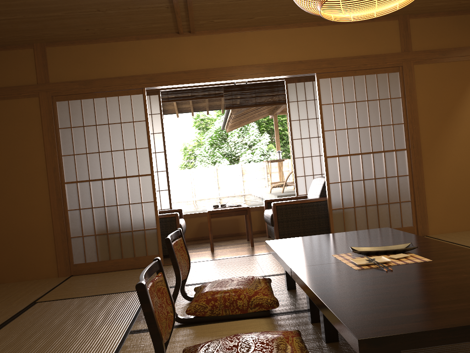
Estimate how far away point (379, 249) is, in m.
2.31
